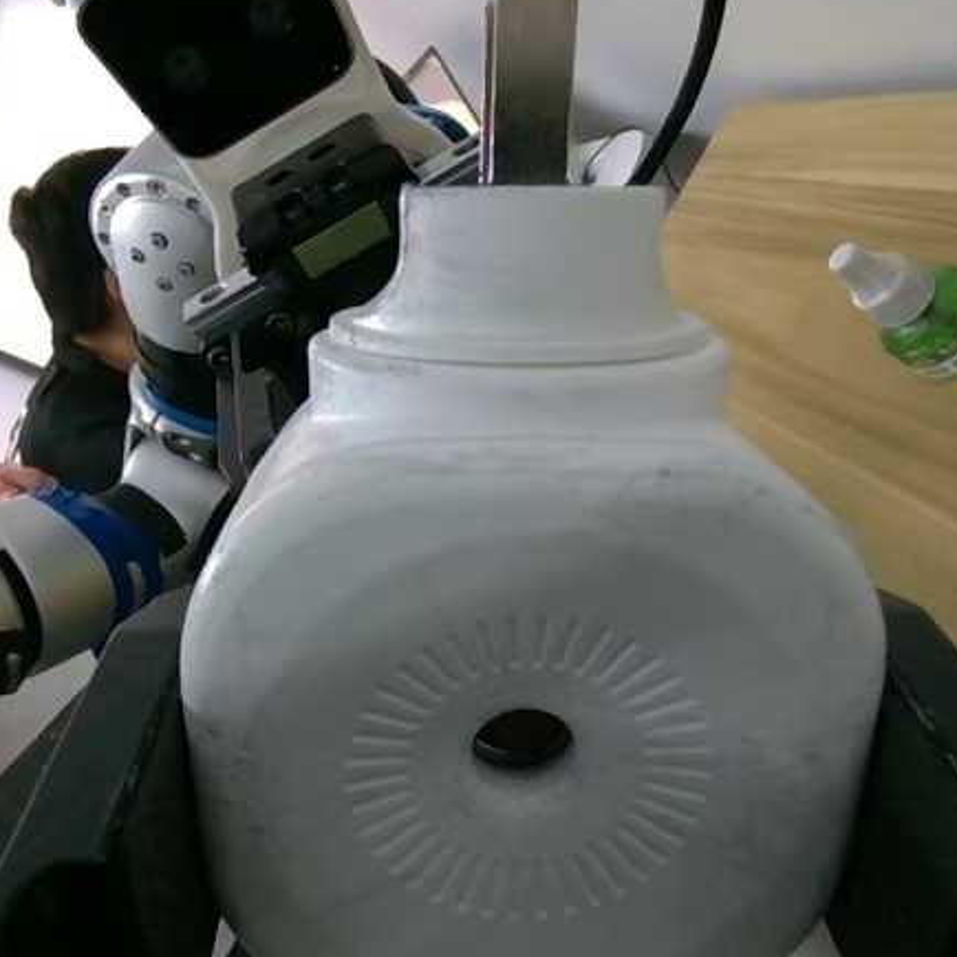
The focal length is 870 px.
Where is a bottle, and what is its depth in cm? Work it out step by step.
Position in the image: (940, 318)
Endpoints: (886, 349), (934, 268)
Span in pixels = √((934 - 886)² + (349 - 268)²) = 94 px
Actual span ≈ 3.9 cm
Distance from the camera = focal length × actual span / span in pixels = 870 × 3.9 / 94 = 36.1 cm
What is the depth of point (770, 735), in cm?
6.7
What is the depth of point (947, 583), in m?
0.35
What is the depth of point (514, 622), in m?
0.07
